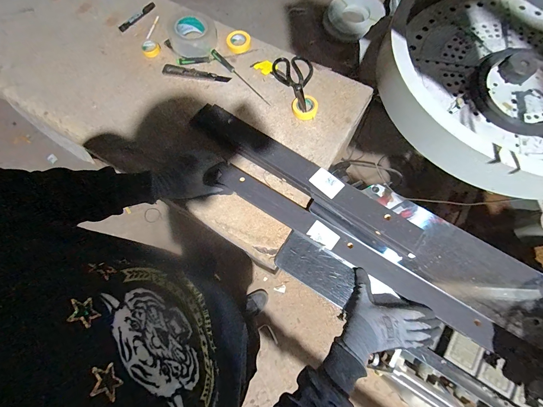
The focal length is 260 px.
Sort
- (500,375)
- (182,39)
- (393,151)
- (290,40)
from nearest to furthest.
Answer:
(500,375)
(182,39)
(393,151)
(290,40)

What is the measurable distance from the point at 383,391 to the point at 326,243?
1204 mm

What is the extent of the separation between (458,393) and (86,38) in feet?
4.588

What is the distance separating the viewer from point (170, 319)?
0.311m

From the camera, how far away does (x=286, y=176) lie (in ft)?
1.819

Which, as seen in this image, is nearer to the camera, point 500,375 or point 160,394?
point 160,394

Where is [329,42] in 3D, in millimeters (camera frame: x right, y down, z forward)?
(437, -1210, 1981)

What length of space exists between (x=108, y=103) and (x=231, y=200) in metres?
0.428

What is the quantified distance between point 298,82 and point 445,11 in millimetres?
483

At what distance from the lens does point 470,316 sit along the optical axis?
50.3cm

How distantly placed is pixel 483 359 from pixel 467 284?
139 mm

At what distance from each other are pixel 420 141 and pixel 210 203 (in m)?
0.537

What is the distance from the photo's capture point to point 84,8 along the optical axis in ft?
2.585

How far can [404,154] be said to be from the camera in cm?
157.7

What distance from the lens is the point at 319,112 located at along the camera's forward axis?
657mm

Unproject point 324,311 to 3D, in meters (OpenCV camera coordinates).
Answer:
(0.279, 0.572, 1.398)

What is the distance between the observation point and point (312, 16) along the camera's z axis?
2.104 m

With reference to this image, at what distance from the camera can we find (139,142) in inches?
26.33

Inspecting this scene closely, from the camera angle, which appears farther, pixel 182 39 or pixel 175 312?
pixel 182 39

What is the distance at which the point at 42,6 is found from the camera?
80.0 centimetres

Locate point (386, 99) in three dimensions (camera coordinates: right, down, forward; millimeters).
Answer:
(303, -275, 695)

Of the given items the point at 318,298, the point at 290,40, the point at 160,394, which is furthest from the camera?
the point at 290,40

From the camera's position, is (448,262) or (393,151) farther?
(393,151)
